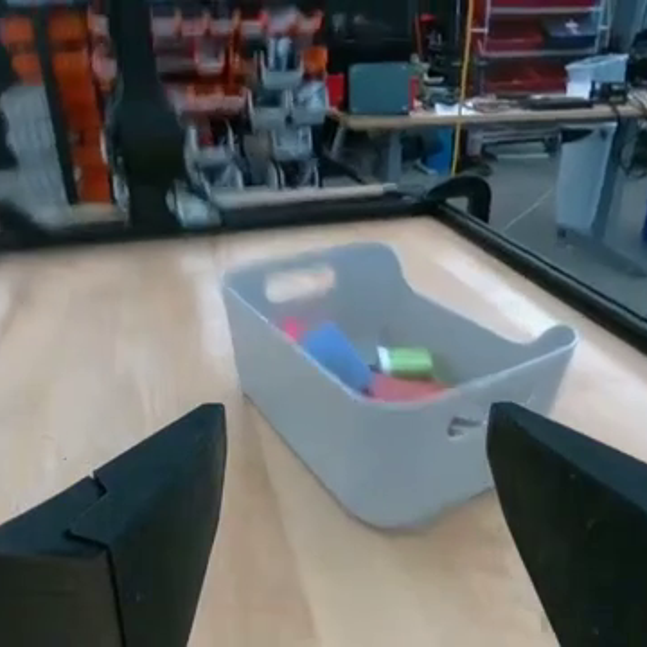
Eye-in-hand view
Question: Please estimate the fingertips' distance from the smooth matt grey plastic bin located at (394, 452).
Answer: About 6.2 inches.

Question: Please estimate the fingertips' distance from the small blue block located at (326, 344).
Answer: About 11.0 inches.

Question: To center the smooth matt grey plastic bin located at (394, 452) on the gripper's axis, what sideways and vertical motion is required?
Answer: Right: 1.2 inches / down: 3.4 inches.

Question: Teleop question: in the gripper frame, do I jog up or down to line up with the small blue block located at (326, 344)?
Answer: Down.

